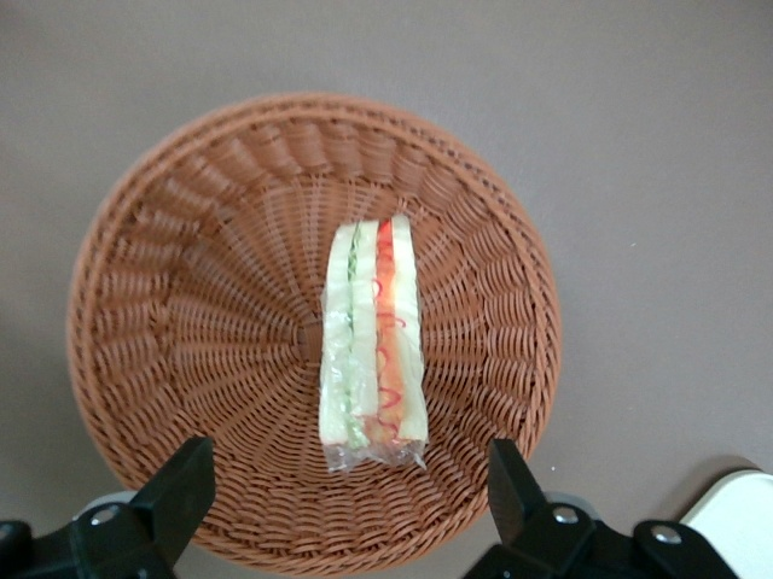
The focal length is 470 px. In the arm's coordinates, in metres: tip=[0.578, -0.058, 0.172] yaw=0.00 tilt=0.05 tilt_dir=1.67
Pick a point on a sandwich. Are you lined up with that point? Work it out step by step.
Sandwich: at (372, 344)
Where the gripper would land: (367, 374)
Offset right in the picture ≈ 0.003 m
Offset up in the picture ≈ 0.016 m
Picture right, in the arm's axes = (cos(yaw), sin(yaw)) = (cos(0.00), sin(0.00)) = (1.000, 0.000)
Picture up, in the arm's axes = (-sin(yaw), cos(yaw)) = (0.000, 1.000)
Move = offset right × picture right + offset up × picture up = 0.003 × (1.000, 0.000) + 0.016 × (0.000, 1.000) = (0.003, 0.016) m
Goal = tip + move = (0.578, -0.058) + (0.003, 0.016) = (0.581, -0.042) m
Length of the move = √(0.003² + 0.016²) = 0.016 m
Lined up (within 0.02 m)? 0.016 < 0.02, so yes
